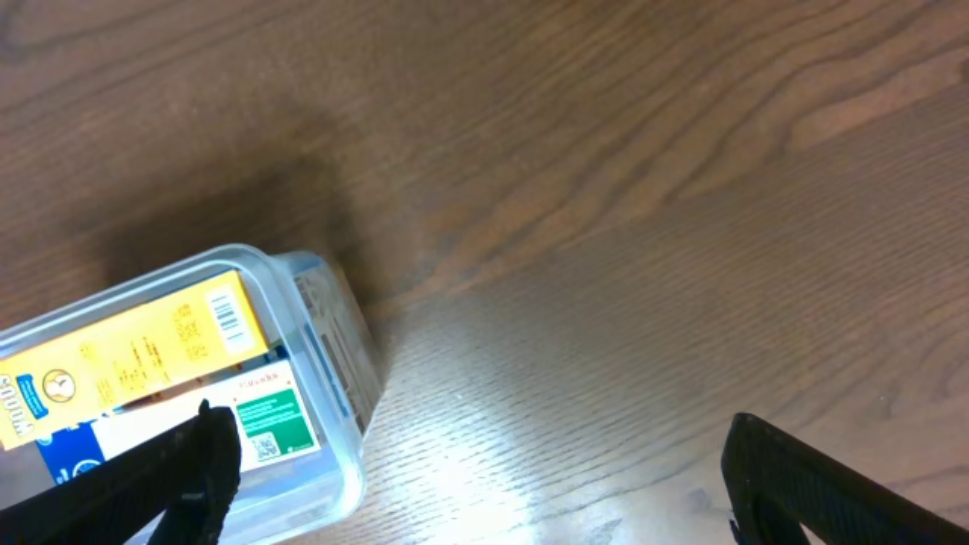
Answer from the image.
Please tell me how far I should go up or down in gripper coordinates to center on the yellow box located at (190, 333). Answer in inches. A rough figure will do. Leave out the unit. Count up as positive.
-2
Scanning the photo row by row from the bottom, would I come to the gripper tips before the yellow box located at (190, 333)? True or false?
True
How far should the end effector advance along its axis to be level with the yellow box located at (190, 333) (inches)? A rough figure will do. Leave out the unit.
5
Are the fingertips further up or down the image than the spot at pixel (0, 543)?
Up
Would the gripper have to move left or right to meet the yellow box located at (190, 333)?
left
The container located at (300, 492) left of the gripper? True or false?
True
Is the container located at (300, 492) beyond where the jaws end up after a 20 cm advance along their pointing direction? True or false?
False
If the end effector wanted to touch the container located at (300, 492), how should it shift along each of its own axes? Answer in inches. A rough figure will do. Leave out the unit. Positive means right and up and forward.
[-4, -6, 4]
